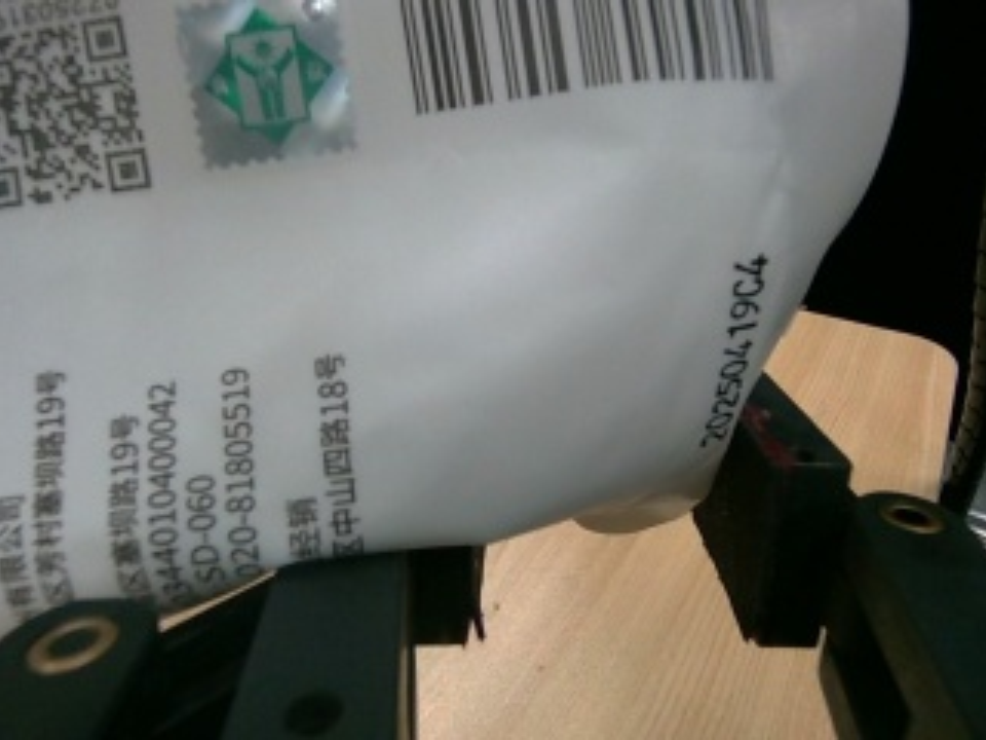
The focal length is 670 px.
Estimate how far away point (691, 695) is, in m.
0.194
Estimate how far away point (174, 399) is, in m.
0.062
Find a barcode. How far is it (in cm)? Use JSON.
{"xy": [494, 50], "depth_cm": 6.1}
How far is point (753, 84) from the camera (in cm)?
6.2
